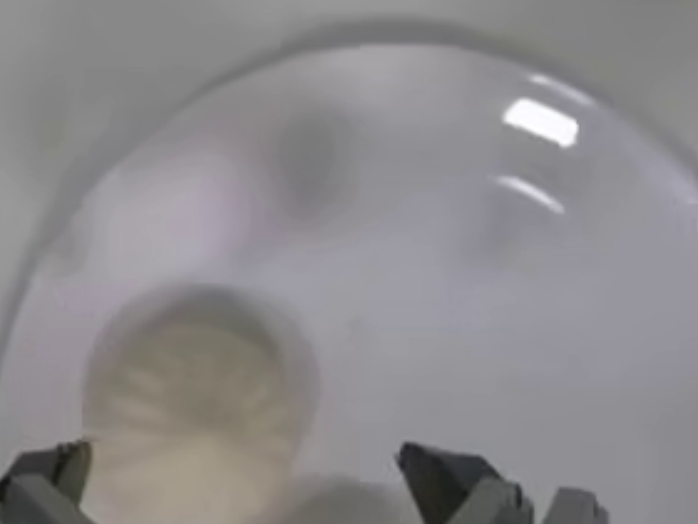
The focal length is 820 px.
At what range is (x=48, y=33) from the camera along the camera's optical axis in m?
0.326

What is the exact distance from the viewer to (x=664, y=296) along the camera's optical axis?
362 mm

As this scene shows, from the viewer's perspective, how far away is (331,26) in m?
0.353

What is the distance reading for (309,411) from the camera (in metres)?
0.330

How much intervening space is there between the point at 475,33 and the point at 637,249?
0.373 ft

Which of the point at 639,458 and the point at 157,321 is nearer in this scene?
the point at 157,321

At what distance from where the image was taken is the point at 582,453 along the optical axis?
1.159ft

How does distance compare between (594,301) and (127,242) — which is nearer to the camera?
(127,242)

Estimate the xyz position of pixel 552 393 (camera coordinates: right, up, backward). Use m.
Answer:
(0.082, -0.054, -0.353)

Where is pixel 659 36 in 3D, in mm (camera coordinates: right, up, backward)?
(134, 100, -386)

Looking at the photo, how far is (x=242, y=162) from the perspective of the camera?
321 millimetres

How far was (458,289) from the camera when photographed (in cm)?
34.8

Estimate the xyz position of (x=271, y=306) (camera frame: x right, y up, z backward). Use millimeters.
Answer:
(-32, -18, -329)

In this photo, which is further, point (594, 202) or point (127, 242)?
point (594, 202)

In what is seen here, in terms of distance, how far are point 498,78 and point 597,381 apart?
13.1 cm

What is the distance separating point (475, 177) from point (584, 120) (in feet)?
0.161

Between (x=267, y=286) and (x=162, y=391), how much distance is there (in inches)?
2.68

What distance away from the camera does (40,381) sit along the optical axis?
0.293 m

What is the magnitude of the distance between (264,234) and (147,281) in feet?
0.167

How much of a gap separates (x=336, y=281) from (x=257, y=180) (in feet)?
0.173

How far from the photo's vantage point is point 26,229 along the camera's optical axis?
31.5 cm
